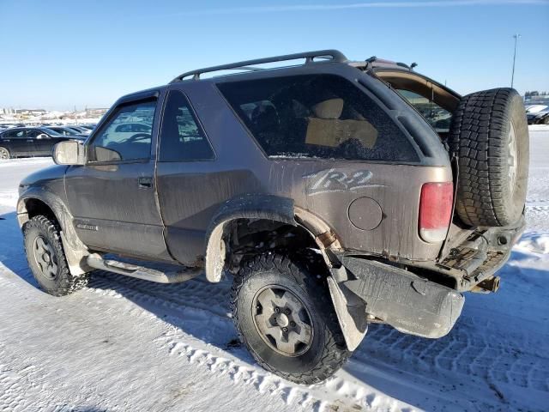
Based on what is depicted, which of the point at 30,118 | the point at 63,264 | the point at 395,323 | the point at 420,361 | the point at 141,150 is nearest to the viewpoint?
the point at 395,323

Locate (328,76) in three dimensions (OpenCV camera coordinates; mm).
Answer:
(327, -787, 2568)

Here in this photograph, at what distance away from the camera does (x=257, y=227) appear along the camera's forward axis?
3002 millimetres

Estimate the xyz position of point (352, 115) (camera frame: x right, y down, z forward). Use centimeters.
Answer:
(45, -53, 246)

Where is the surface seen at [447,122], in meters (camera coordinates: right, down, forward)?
(1.48, -0.72, 3.61)

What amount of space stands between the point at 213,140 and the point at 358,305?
150 cm

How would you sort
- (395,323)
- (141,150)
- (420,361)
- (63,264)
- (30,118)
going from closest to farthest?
(395,323), (420,361), (141,150), (63,264), (30,118)

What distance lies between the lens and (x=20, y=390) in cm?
285

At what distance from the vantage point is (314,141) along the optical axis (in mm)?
2572

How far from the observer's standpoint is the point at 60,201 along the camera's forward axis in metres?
4.21

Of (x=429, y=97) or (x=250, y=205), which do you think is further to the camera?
(x=429, y=97)

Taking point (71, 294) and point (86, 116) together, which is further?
point (86, 116)

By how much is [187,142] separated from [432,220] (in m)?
1.84

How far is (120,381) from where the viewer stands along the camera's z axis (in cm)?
290

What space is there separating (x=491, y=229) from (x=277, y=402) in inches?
71.5

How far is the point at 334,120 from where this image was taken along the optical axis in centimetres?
251

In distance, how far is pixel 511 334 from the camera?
127 inches

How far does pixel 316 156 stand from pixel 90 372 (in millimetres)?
2221

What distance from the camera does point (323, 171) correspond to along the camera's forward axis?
97.8 inches

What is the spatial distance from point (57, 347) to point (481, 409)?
311 centimetres

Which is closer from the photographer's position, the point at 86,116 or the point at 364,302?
the point at 364,302

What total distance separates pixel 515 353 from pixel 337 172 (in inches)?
75.5

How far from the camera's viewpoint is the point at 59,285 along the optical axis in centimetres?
432
